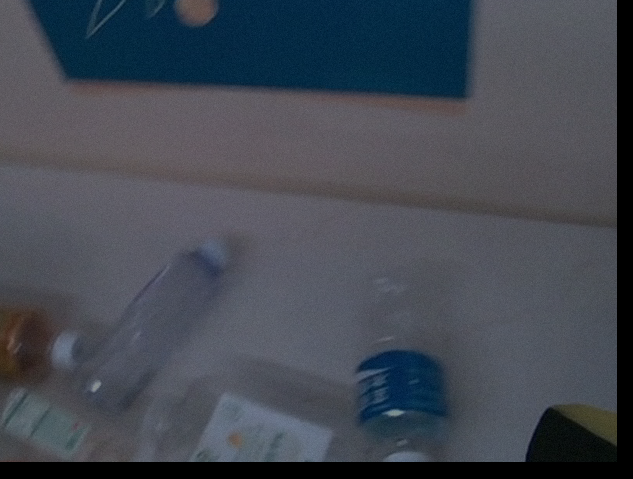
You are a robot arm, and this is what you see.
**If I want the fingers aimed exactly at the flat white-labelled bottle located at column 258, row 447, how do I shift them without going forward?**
Right by 2.0cm, down by 26.2cm

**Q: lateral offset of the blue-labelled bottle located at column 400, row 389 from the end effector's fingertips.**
Right by 11.6cm

